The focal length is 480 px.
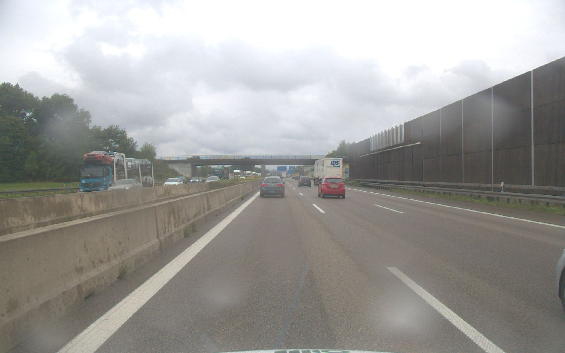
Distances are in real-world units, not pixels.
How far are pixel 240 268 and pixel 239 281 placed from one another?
0.99 m

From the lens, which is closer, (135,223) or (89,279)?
(89,279)

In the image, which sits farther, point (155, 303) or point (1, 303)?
point (155, 303)

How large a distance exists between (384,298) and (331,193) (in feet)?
86.4

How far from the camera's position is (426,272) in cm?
762

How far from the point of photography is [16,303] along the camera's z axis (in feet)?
13.8

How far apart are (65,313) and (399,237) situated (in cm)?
876

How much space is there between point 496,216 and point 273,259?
1329 cm

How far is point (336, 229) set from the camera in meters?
13.8

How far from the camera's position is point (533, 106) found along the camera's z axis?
26347 millimetres

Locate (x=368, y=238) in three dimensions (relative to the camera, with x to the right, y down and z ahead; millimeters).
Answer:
(2028, 1540, 11819)

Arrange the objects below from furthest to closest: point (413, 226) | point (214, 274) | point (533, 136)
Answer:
1. point (533, 136)
2. point (413, 226)
3. point (214, 274)

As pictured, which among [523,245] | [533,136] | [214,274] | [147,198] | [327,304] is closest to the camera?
[327,304]

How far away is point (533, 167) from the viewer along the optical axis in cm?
2658

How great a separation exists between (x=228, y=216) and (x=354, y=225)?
16.3ft

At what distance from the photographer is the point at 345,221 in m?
16.0

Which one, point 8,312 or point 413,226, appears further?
point 413,226

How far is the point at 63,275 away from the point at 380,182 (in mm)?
56278

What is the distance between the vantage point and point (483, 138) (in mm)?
32749

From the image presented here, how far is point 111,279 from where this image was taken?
6.43 meters

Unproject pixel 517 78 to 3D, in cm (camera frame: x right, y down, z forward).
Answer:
(1360, -534, 2809)

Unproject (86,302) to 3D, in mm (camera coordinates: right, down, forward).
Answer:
(-2370, 1454, 5629)

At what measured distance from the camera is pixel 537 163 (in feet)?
85.0
